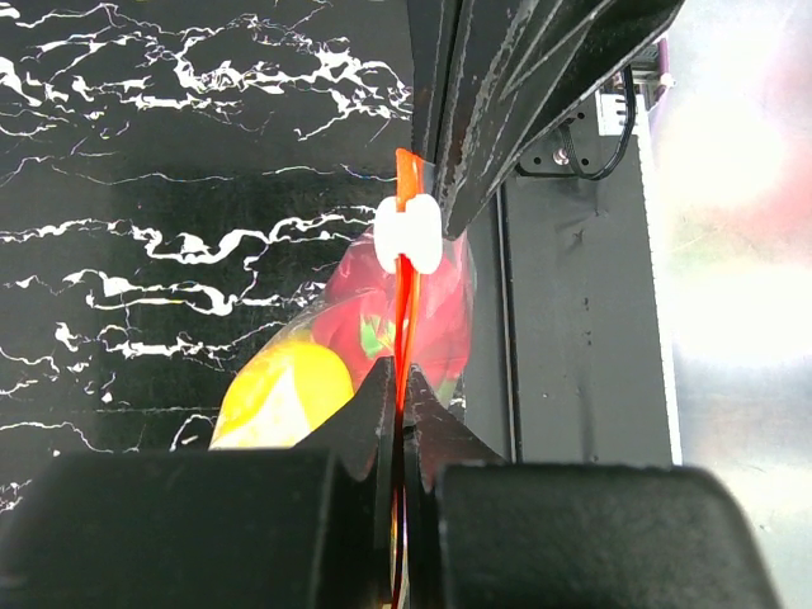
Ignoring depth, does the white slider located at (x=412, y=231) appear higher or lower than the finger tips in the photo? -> Higher.
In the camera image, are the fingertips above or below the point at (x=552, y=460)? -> Above.
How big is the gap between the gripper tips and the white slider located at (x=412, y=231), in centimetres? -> 6.3cm.
